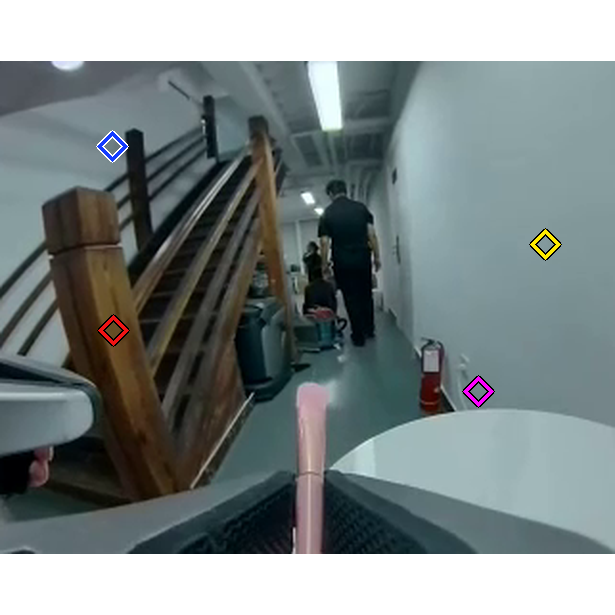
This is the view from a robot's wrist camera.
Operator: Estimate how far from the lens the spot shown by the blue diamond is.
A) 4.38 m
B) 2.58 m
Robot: B) 2.58 m
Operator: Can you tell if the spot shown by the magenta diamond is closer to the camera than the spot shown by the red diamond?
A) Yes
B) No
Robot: B) No
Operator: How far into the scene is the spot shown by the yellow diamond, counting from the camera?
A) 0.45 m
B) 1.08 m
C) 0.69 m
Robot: C) 0.69 m
